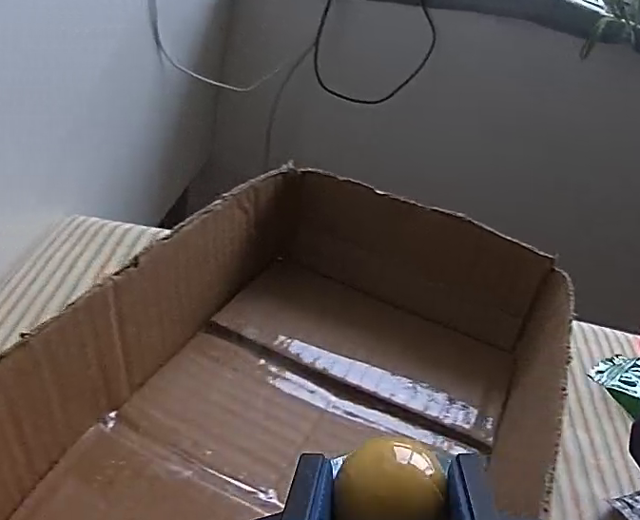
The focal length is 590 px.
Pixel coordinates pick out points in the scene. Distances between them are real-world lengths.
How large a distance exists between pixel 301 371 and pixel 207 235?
0.260 feet

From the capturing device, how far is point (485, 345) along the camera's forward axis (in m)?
0.319

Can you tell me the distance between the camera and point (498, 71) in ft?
2.169

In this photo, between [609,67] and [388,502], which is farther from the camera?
[609,67]

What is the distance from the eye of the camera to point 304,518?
95 millimetres

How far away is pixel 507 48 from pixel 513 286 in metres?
0.451

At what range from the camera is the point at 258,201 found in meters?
0.314

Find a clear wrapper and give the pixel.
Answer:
[388, 500]

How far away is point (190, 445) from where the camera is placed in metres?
0.229

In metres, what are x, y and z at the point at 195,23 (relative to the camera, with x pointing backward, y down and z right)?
(-0.556, -0.242, -0.131)

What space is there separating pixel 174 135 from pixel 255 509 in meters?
0.473

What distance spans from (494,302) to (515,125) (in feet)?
1.463

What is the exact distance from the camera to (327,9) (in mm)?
633

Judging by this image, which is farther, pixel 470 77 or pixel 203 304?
pixel 470 77

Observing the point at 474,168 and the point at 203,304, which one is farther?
the point at 474,168

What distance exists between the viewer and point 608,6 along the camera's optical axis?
584 mm

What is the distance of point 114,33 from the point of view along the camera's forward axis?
15.20 inches

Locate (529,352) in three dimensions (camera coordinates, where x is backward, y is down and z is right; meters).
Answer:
(-0.285, 0.047, 0.107)
